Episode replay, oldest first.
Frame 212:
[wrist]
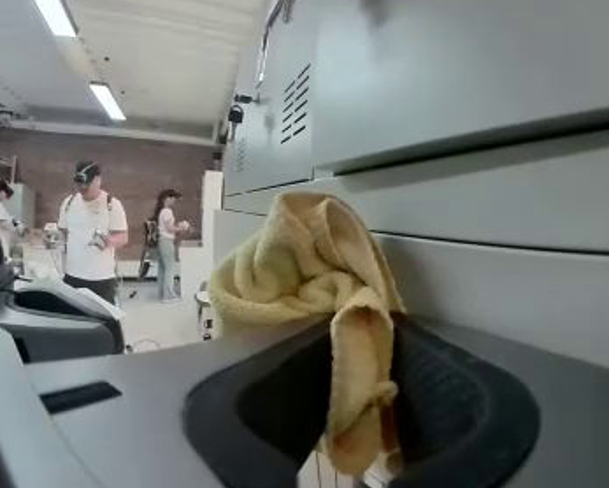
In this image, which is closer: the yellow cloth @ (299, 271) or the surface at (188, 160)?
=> The yellow cloth @ (299, 271), by the look of it.
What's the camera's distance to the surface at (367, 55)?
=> Looks like 4.1 inches.
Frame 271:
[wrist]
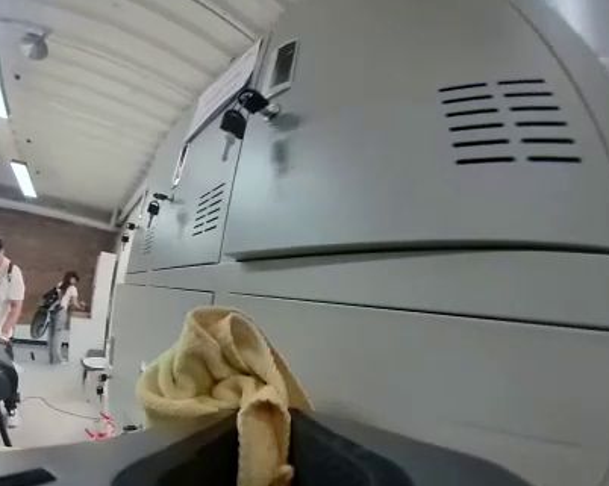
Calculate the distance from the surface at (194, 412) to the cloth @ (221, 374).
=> I get 0.9 inches.
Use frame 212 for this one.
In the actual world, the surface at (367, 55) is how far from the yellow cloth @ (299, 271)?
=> ~4.2 inches
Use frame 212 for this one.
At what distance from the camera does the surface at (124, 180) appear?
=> I'd say 176.8 inches.
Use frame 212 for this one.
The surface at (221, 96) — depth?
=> Somewhere near 139.3 inches.
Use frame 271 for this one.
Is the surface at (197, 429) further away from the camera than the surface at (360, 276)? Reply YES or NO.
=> NO
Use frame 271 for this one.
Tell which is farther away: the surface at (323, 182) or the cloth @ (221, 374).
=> The more distant is the surface at (323, 182).
